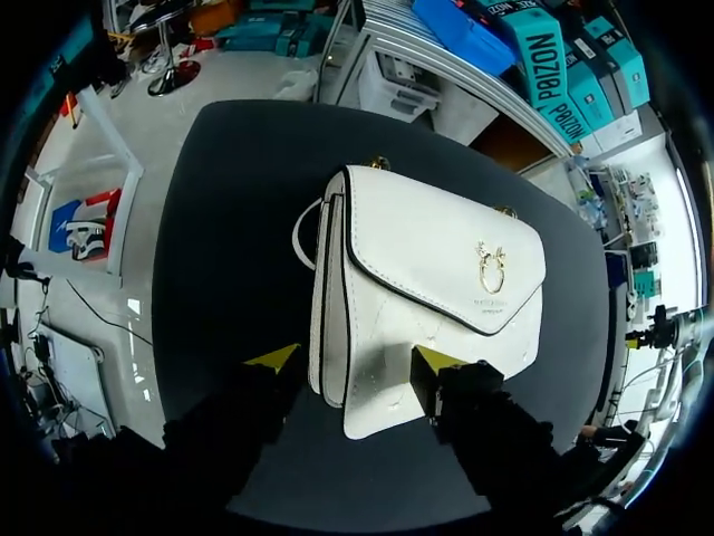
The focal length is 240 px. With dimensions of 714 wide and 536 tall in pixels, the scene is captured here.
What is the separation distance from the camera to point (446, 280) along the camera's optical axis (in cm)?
12.2

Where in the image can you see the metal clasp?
(490, 268)

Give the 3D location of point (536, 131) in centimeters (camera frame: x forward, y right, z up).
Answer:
(55.4, 64.1, 48.1)

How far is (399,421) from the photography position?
124mm

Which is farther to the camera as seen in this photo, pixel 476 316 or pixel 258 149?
pixel 258 149

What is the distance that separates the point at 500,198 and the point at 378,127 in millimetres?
178

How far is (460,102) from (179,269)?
4.077ft

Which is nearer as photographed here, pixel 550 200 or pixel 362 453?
pixel 362 453

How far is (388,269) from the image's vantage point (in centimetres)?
10.9

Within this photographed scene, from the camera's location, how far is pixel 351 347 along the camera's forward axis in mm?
105

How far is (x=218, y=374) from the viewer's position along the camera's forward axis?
0.129 meters

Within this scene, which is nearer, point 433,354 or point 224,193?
point 433,354

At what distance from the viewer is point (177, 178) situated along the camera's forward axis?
138 millimetres

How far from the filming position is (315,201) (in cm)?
17.2

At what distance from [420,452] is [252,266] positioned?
22.1 centimetres

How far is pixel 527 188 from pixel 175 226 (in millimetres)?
450

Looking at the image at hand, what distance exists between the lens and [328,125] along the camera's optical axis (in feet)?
0.615

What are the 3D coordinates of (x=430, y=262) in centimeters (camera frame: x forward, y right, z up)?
(11.9, 3.8, 0.2)
